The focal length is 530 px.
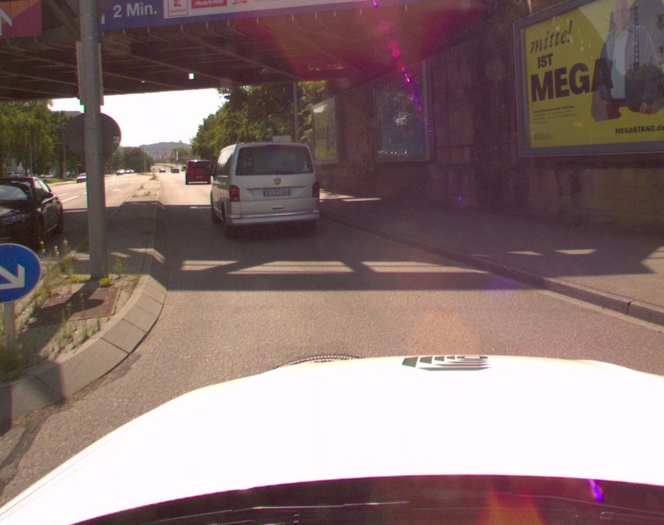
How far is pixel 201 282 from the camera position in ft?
24.4

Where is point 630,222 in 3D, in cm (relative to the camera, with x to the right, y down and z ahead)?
(497, -58, 807)

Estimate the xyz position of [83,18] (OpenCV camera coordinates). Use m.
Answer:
(-3.04, -3.00, 6.82)

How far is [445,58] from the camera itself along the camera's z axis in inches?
525

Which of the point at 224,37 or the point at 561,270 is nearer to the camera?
the point at 561,270

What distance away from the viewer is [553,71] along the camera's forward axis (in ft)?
29.5

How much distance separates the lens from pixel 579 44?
8190 millimetres

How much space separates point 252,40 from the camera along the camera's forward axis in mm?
16751

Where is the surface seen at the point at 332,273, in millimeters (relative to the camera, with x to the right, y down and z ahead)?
(52, 123, 7356)

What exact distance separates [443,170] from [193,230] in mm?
6400

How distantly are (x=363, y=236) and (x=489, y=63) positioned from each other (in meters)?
5.08

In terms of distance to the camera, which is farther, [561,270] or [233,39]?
[233,39]

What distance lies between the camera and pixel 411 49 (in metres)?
16.5

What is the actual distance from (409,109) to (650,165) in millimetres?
8730

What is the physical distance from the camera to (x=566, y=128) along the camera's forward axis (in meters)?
8.93

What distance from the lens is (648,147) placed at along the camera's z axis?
715 cm

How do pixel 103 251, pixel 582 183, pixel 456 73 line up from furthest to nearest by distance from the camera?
pixel 456 73, pixel 582 183, pixel 103 251

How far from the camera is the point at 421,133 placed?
1462cm

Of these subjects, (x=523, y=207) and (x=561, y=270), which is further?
(x=523, y=207)

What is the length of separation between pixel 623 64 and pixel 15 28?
1591 centimetres

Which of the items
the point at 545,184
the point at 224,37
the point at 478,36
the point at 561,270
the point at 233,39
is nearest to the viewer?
the point at 561,270

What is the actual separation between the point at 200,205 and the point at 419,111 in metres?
9.99

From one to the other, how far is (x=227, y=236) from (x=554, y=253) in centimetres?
671
